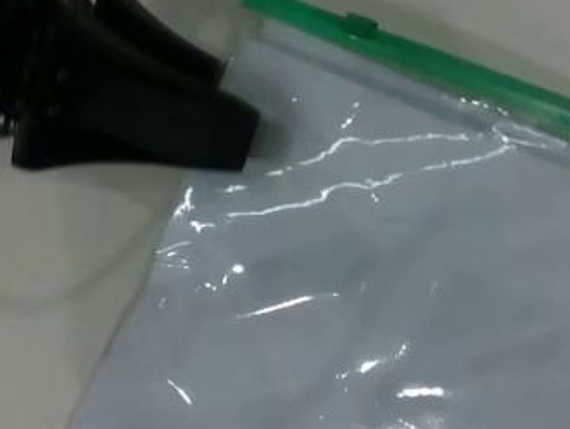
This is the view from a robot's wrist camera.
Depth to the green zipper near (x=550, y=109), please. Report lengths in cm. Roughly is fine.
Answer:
29 cm
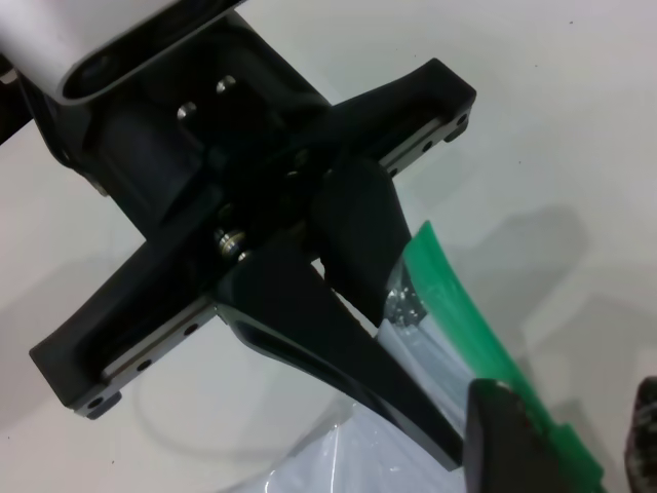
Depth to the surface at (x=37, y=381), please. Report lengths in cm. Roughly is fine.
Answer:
32 cm
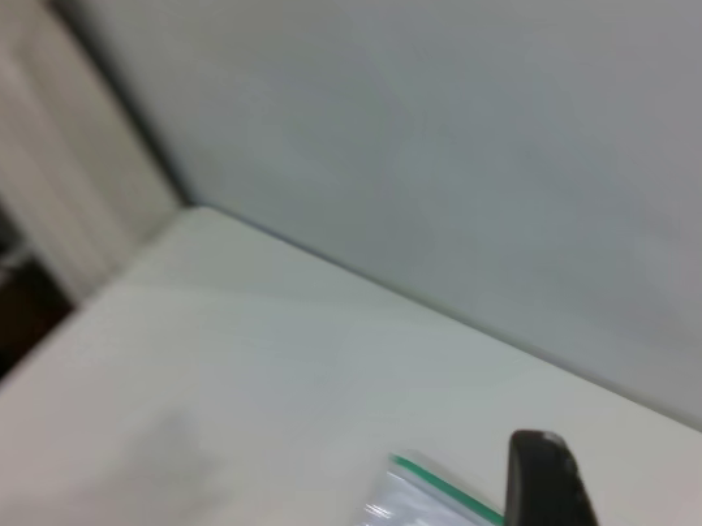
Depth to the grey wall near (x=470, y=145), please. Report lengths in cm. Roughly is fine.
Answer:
62 cm
